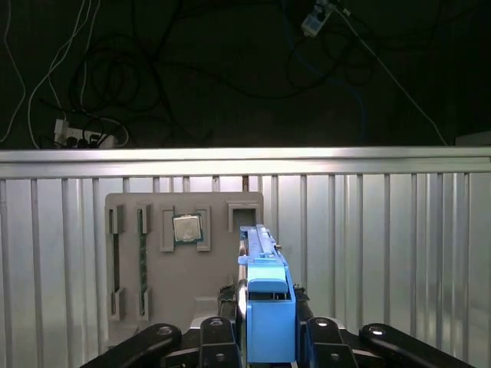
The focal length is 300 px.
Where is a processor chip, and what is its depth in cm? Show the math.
Position in the image: (188, 229)
Edge pixels: (174, 230), (202, 227)
Apparent span = sqrt((202 - 174)^2 + (230 - 227)^2) = 28 px
Physical span ≈ 3.5 cm
Distance = focal length * physical span / apparent span = 300 * 3.5 / 28 = 37.5 cm
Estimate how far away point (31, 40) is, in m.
1.165
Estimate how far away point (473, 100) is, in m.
1.282
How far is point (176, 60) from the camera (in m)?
1.186
